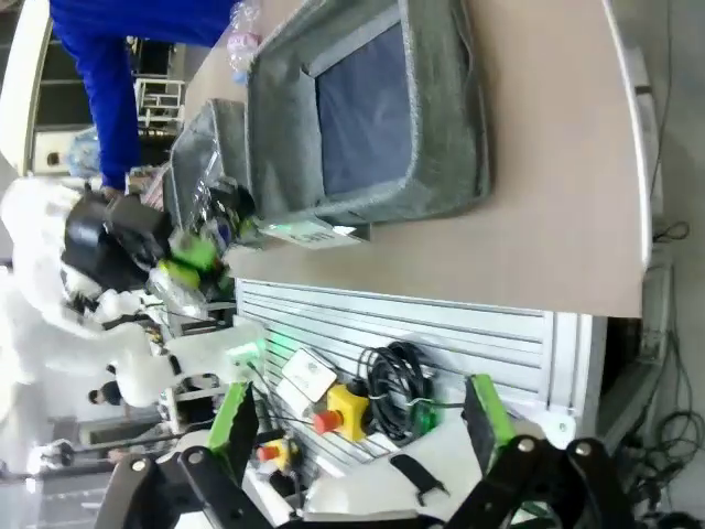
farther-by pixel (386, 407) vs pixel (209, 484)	521 mm
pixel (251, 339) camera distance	1046 mm
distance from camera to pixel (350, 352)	713 mm
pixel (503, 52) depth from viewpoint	262 mm
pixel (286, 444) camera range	884 mm
